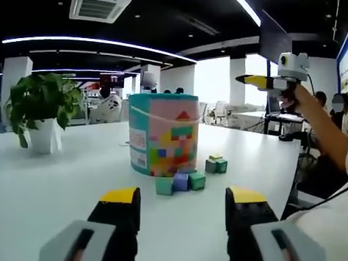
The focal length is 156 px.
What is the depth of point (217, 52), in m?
5.128
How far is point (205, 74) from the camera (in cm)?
552.5
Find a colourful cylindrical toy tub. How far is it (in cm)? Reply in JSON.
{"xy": [163, 133], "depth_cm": 35.0}
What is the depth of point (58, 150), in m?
0.458
